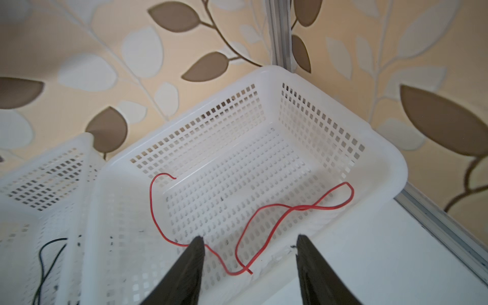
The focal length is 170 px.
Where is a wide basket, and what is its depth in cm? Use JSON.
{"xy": [268, 143], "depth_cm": 34.0}
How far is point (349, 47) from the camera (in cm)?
27.6
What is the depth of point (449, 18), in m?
0.165
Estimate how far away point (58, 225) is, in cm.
36.4
